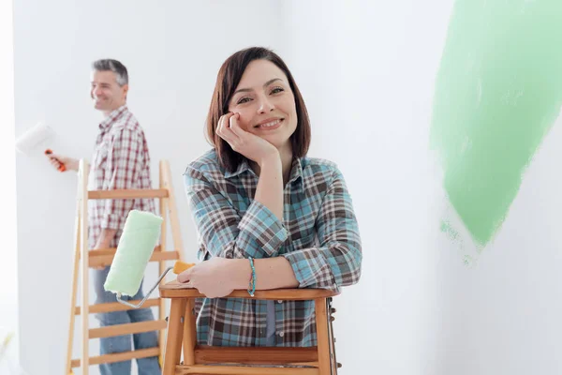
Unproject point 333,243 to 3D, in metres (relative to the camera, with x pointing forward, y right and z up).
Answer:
(1.16, 0.11, -0.11)

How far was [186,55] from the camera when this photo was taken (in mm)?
2906

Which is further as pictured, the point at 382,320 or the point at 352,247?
the point at 382,320

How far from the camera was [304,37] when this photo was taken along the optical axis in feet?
8.13

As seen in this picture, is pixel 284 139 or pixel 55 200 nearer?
pixel 284 139

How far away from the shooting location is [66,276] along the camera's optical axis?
2787 mm

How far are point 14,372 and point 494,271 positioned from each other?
2478mm

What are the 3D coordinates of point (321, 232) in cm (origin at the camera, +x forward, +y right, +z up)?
(122, 9, -10)

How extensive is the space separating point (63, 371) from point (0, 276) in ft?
1.86

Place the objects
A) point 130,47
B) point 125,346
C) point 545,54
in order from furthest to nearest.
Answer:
point 130,47, point 125,346, point 545,54

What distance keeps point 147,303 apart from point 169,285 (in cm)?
130

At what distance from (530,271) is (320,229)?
43 centimetres

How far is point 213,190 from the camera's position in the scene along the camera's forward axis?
124 cm

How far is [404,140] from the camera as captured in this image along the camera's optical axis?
1.47 meters

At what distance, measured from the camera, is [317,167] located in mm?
1311

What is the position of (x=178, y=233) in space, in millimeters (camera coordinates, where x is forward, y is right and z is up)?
(2359, -426, -193)

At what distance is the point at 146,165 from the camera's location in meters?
2.45

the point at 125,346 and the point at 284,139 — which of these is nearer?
the point at 284,139

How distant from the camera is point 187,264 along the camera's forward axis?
1209 mm

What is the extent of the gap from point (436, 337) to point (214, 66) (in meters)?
2.03

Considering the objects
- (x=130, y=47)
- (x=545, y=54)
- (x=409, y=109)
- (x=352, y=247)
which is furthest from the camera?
(x=130, y=47)

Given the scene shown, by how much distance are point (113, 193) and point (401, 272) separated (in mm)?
1215

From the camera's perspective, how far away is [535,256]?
951 mm
